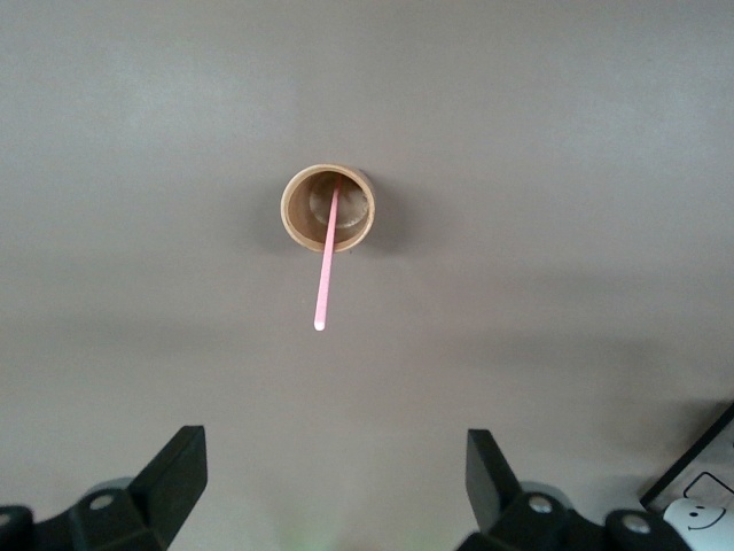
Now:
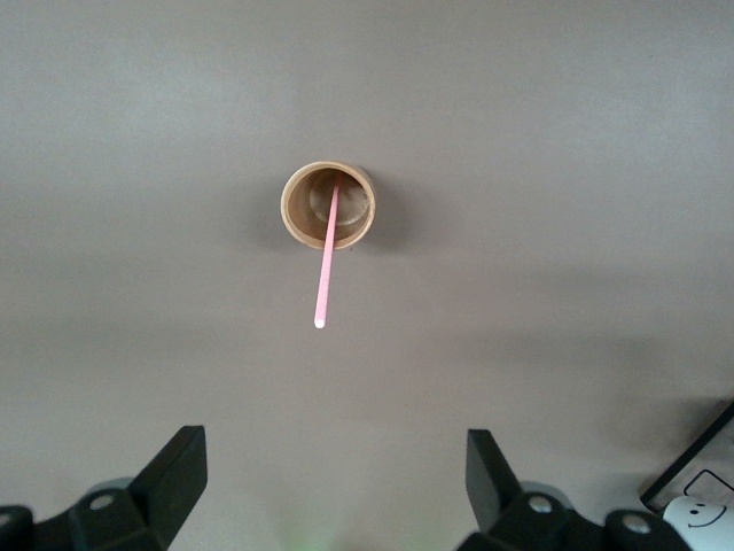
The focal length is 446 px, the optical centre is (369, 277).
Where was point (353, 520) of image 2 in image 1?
[353, 522]
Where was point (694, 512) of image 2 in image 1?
[694, 514]
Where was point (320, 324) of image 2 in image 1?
[320, 326]
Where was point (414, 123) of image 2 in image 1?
[413, 126]
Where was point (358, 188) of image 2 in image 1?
[358, 191]
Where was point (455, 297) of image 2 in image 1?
[455, 300]
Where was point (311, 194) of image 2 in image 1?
[311, 197]
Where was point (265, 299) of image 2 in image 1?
[265, 301]
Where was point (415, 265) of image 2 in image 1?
[415, 267]
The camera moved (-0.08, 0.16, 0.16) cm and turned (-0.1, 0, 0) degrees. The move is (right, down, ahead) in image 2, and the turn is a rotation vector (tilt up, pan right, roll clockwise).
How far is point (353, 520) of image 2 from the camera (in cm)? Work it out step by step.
Same point in image 1: (353, 522)
Lens distortion: small
With the camera's turn undone = (353, 522) rotated by (0.1, 0, 0) degrees = (353, 521)
Parallax in y = 521 − 520 = 1 px, too small to triangulate
Depth ≈ 62.4 cm
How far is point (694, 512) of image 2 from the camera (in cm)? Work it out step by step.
Same point in image 1: (694, 514)
Lens distortion: small
With the camera's turn undone = (694, 514) rotated by (0.1, 0, 0) degrees = (694, 513)
Parallax in y = 513 − 512 = 1 px, too small to triangulate
Depth ≈ 50.2 cm
